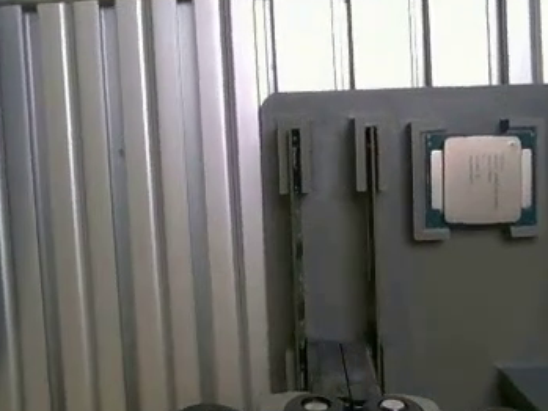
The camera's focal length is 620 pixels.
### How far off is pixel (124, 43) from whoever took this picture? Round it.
~32 cm

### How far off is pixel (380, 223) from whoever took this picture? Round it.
~31 cm

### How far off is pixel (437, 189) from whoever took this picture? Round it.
~30 cm

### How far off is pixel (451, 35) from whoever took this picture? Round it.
~31 cm

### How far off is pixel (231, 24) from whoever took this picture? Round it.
~32 cm

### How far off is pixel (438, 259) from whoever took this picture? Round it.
~31 cm

